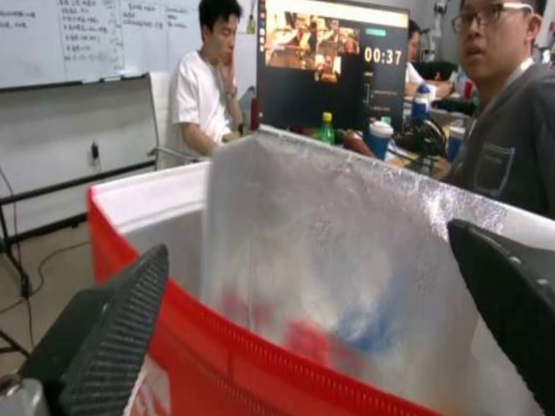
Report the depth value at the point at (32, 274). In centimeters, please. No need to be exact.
201cm
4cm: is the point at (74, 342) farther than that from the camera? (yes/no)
yes
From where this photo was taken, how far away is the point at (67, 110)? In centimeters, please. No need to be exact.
227cm
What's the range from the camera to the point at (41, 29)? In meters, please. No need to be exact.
1.92m
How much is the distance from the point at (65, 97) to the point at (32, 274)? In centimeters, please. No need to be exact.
87cm
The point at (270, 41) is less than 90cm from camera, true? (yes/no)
no
